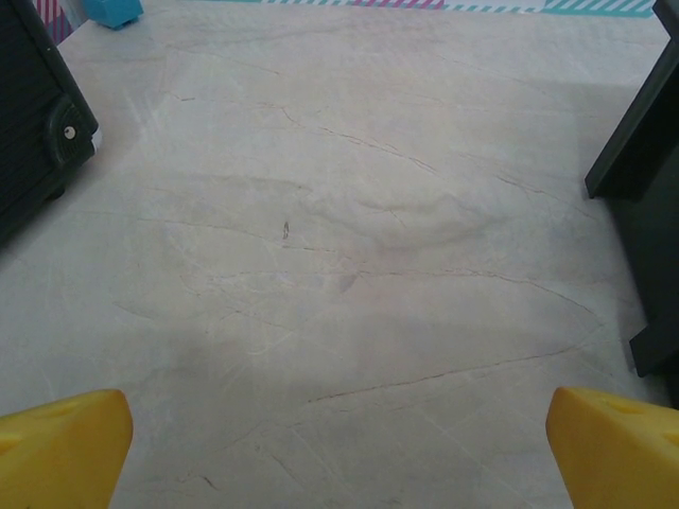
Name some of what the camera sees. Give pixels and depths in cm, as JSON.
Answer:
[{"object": "black bin wall", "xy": [641, 138], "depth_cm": 16.8}]

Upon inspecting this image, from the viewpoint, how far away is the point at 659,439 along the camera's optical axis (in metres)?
0.067

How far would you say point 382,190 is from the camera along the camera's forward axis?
212mm

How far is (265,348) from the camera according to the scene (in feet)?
0.525

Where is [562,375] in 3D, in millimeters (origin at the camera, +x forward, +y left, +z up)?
(150, -83, -44)

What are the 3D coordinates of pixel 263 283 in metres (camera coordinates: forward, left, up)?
(0.178, 0.030, -0.012)

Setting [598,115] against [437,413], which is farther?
[598,115]

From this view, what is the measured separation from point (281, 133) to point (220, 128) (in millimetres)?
38

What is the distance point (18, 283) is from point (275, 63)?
0.211 metres

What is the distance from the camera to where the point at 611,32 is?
12.34 inches

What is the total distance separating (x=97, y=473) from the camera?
3.23 inches

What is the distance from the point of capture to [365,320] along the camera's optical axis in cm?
16.6

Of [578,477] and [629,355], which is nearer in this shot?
[578,477]

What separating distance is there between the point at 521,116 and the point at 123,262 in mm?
234

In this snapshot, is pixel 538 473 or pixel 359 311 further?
pixel 359 311

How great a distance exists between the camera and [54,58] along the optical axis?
184 millimetres

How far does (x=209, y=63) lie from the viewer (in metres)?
0.297

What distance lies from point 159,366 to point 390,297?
94 millimetres
